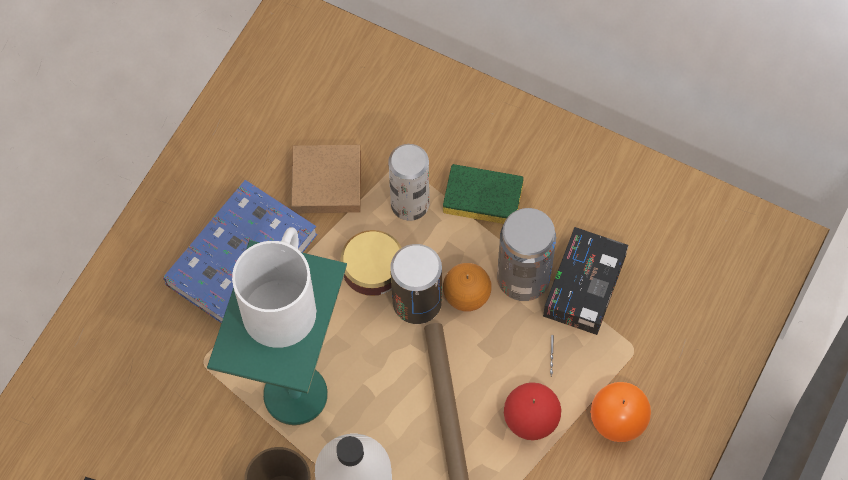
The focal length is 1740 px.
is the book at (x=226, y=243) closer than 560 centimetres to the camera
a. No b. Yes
b.

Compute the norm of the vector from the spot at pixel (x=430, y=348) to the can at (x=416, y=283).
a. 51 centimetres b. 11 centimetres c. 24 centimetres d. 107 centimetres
b.

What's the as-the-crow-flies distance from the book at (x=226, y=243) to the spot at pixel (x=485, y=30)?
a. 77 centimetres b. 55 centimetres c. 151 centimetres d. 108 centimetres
b.

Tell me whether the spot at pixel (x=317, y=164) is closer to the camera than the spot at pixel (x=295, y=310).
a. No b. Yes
a.

